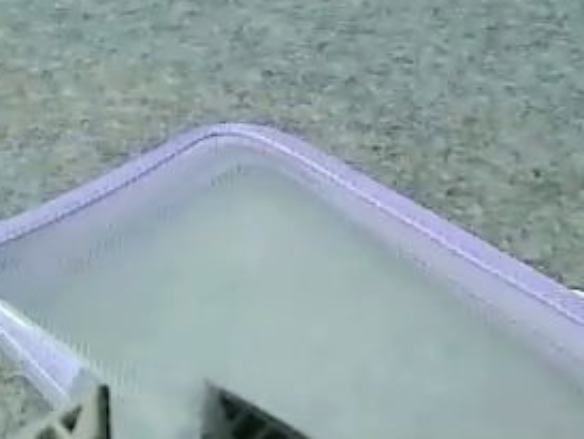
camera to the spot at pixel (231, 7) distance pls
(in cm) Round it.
approximately 39 centimetres
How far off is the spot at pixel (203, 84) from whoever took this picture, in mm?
approximately 359 millimetres
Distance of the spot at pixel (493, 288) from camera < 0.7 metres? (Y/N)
Y
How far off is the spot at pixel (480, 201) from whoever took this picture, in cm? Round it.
approximately 32 centimetres
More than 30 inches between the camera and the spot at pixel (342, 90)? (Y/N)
N
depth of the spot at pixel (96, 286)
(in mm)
approximately 284 millimetres
